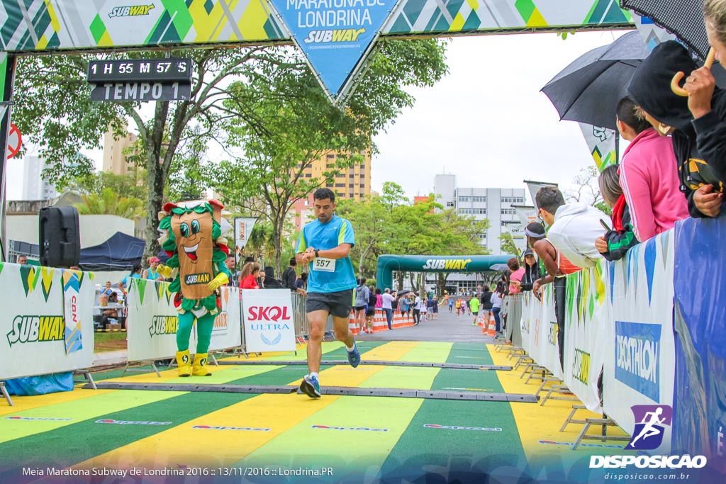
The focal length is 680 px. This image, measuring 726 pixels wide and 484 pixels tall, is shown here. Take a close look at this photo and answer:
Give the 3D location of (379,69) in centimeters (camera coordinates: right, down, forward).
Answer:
(37, -379, 1489)

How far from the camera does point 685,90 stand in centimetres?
244

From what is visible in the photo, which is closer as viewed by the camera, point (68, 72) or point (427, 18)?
point (427, 18)

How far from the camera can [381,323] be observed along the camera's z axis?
3077 centimetres

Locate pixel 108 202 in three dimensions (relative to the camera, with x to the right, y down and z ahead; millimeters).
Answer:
(-20188, -3145, 53781)

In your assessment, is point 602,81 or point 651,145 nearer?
point 651,145

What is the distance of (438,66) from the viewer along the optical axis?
1642cm

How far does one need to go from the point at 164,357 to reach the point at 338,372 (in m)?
2.32

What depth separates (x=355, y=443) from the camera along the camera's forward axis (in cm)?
406

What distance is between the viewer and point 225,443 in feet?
13.0

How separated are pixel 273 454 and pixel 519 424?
207 cm

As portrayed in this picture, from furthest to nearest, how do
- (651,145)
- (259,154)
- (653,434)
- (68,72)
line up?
(259,154) → (68,72) → (651,145) → (653,434)

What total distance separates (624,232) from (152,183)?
13031mm

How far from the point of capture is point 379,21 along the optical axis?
9.02m

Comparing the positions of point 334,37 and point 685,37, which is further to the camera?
point 334,37

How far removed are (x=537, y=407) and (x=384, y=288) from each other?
39084 mm

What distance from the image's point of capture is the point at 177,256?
8.52m

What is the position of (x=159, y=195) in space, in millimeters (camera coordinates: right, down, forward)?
(-4613, -1043, 15367)

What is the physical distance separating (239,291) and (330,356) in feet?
6.95

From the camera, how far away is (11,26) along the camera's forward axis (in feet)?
32.4

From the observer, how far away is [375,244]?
6253cm

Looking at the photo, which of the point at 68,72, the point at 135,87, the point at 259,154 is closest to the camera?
the point at 135,87

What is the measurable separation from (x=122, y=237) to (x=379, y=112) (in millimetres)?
15423
